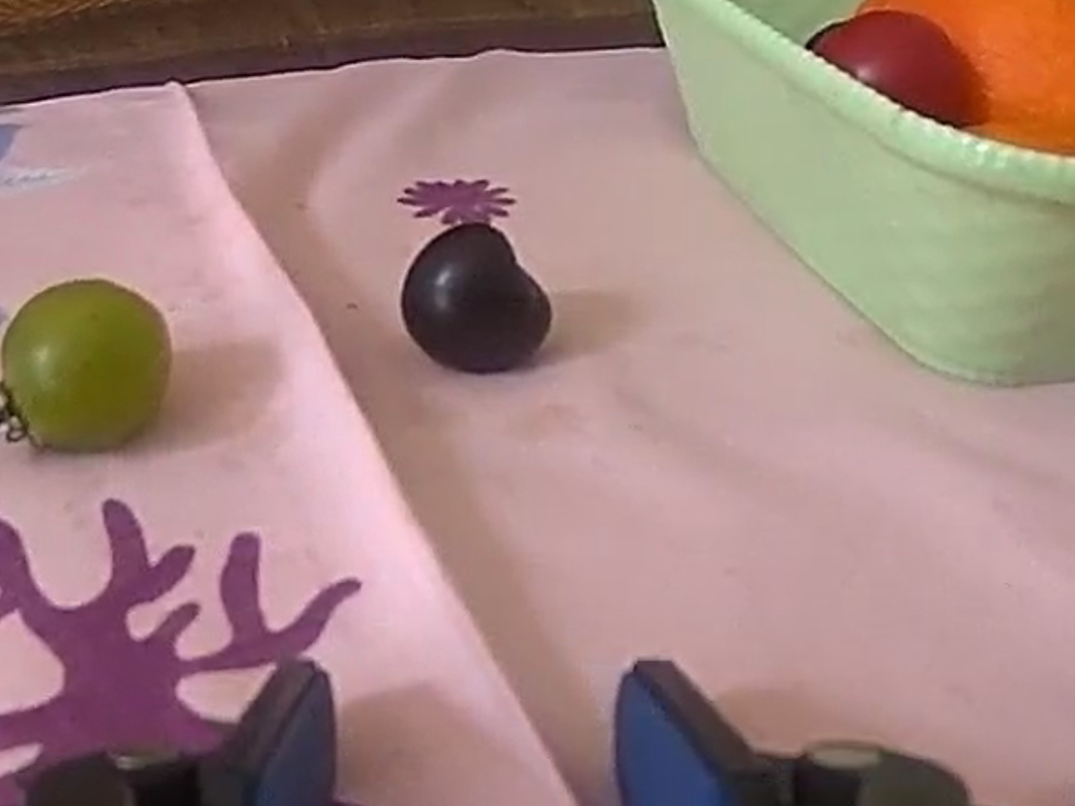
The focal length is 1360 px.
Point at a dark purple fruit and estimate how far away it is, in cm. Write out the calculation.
Position in the image: (478, 307)
Edges: (427, 242), (514, 367)
Span in pixels = sqrt((514 - 427)**2 + (367 - 242)**2) = 152 px
Physical span ~ 2.7 cm
Distance = focal length * physical span / span in pixels = 1360 * 2.7 / 152 = 24.2 cm
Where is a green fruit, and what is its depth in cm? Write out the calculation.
Position in the image: (84, 356)
Edges: (66, 448), (82, 280)
Span in pixels = sqrt((82 - 66)**2 + (448 - 280)**2) = 169 px
Physical span ~ 2.7 cm
Distance = focal length * physical span / span in pixels = 1360 * 2.7 / 169 = 21.7 cm
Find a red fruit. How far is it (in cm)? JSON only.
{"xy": [892, 53], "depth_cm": 24.1}
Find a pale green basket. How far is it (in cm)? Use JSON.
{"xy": [1012, 267], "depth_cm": 22.4}
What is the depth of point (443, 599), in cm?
18.0
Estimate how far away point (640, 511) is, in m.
0.21
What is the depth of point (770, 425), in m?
0.23
